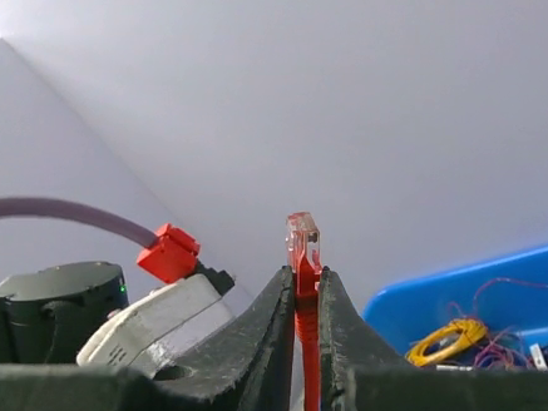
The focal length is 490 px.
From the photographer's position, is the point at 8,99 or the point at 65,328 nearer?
the point at 65,328

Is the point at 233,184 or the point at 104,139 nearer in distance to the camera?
the point at 233,184

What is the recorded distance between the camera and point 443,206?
0.684 m

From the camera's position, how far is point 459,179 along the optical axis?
646mm

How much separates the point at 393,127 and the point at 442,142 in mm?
68

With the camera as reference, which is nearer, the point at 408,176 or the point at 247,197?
the point at 408,176

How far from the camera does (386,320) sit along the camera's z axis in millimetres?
817

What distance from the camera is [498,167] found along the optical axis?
60.7cm

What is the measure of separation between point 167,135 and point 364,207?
380mm

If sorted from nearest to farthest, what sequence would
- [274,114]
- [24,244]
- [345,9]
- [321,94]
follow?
[345,9]
[321,94]
[274,114]
[24,244]

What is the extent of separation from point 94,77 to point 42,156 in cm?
16.8

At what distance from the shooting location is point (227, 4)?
68.3cm

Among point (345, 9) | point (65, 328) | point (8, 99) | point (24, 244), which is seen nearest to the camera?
point (65, 328)

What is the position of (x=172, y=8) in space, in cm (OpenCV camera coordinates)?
(-14.5, -28.4, 73.6)

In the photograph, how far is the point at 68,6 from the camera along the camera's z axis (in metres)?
0.843

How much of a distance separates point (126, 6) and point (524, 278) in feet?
2.336

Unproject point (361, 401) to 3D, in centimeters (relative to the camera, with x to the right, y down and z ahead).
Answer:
(0.6, 1.3, 3.2)

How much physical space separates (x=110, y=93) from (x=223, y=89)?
10.14 inches

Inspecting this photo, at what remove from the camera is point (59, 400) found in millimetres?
34

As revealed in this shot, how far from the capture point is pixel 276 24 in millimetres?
661

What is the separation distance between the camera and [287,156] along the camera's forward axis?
0.783 m

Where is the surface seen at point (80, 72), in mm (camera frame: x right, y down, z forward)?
(-342, -238, 923)

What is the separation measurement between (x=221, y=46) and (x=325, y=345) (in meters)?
0.692
